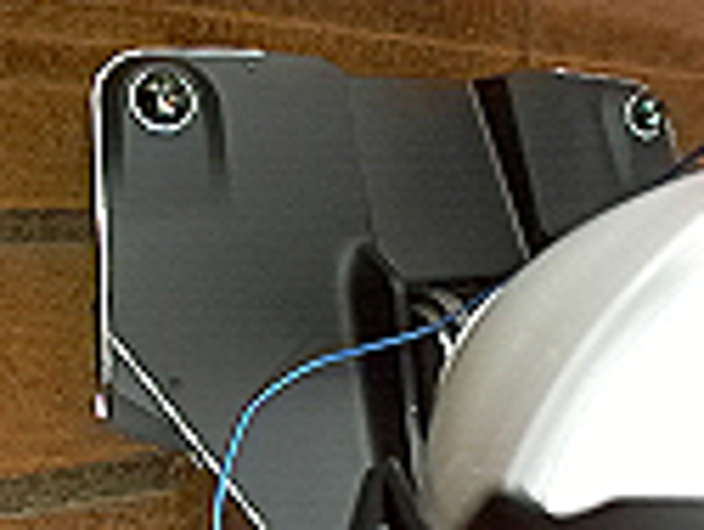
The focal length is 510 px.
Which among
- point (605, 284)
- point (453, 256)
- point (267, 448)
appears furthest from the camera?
point (453, 256)

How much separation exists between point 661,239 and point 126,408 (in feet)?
1.294

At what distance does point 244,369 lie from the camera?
401mm

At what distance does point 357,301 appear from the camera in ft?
1.433

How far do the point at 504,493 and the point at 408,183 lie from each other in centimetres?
44.3

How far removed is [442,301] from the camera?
393mm

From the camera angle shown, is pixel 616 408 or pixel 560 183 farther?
pixel 560 183

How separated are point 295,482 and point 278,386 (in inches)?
2.90

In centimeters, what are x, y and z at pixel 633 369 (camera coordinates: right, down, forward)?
(7.4, 2.7, 13.7)

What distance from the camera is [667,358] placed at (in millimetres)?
141

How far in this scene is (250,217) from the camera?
0.436m

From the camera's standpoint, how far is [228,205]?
43.2cm

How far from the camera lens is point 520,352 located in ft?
0.454

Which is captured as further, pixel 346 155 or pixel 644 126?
pixel 644 126

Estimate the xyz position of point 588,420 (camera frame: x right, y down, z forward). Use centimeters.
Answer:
(5.9, 3.9, 13.0)

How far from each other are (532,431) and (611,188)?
546mm

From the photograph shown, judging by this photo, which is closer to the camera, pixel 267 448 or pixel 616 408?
pixel 616 408

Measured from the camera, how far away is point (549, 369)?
0.420ft

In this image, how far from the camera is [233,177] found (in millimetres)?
440

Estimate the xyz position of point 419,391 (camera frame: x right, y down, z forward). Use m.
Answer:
(0.052, 0.098, 0.399)

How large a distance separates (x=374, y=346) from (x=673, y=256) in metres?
0.281

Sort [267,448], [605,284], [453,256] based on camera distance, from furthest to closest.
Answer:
[453,256]
[267,448]
[605,284]
